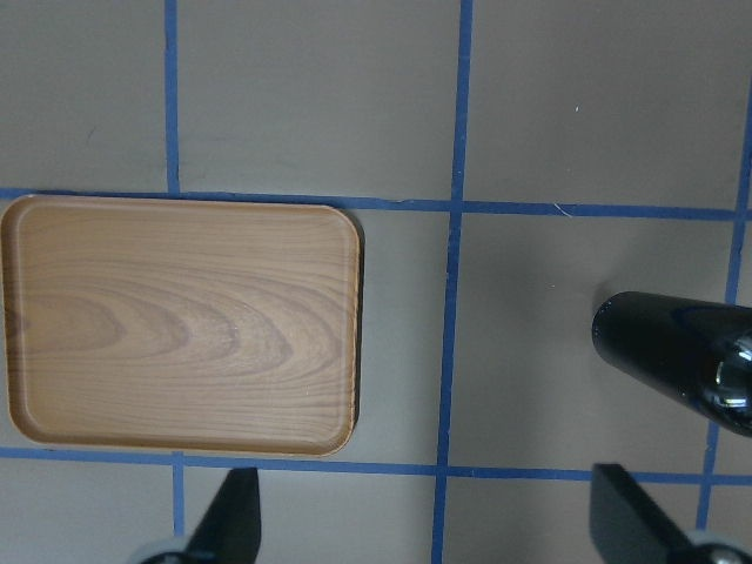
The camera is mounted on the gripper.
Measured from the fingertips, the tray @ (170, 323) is 15.2 in away.
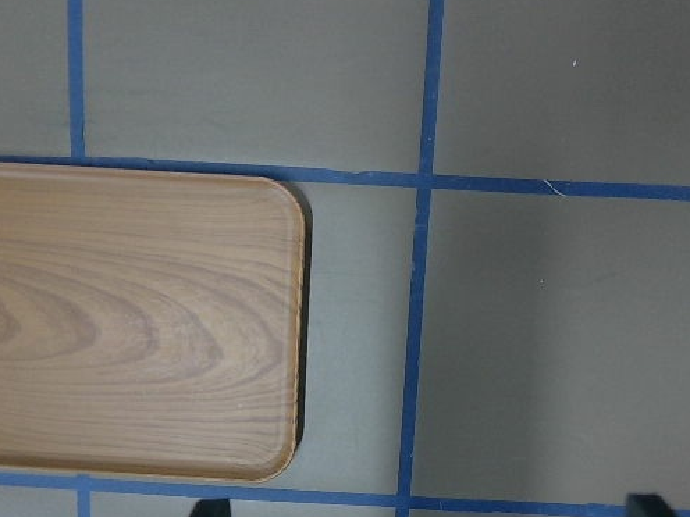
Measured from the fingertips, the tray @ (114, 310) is 14.7 in away.
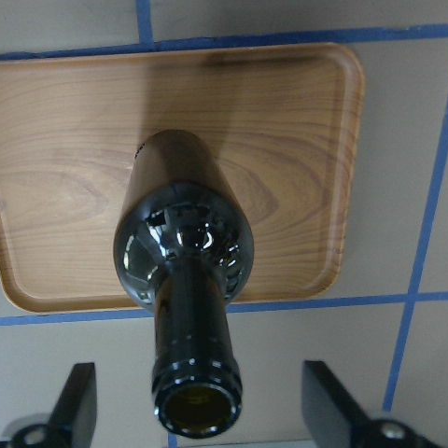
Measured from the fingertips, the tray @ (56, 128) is 10.0 in away.
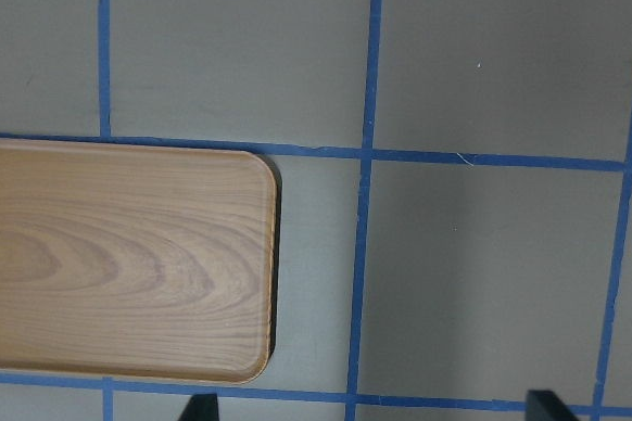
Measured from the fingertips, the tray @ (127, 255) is 15.3 in away.
